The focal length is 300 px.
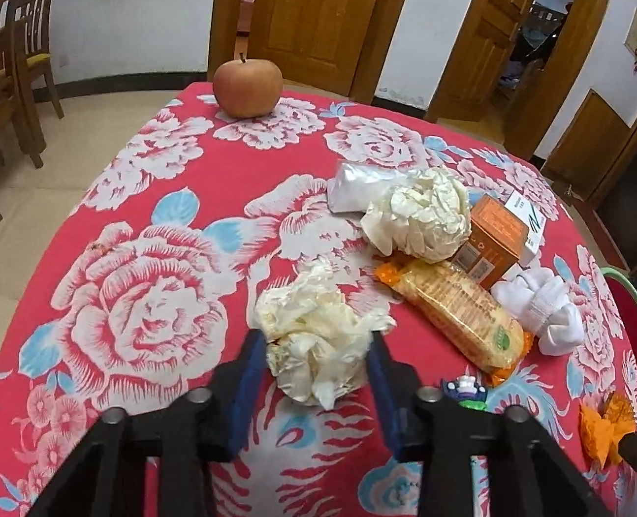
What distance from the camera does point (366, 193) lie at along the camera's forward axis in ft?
0.65

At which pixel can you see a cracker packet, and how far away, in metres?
[461, 314], 0.150 metres

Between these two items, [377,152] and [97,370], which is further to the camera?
[377,152]

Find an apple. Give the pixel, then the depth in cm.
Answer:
(247, 88), 24.3 cm

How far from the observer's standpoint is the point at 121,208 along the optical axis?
17.4cm

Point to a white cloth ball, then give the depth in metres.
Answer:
(544, 309), 0.153 metres

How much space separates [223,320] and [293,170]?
0.14m

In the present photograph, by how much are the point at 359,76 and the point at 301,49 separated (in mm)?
445

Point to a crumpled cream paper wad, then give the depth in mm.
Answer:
(318, 329), 118 mm

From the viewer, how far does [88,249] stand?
0.15 metres

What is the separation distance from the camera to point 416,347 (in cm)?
15.6

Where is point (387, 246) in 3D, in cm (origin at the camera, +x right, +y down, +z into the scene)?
(3.9, -0.7, 16.9)

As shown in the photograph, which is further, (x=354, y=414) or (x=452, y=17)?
(x=452, y=17)

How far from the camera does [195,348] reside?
13.1 centimetres

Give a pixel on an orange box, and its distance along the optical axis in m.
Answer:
[495, 240], 0.162 m

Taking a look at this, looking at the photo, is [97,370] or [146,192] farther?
[146,192]

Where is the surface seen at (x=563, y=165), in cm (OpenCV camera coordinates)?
(202.2, -77.1, 179.4)

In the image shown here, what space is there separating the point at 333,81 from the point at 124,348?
1997 mm

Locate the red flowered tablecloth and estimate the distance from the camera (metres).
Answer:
(150,230), 0.168 metres

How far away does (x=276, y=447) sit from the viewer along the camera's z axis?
0.11 meters

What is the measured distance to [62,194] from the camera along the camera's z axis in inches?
33.62

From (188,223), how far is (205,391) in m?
0.13

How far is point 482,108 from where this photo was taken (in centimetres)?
209.9
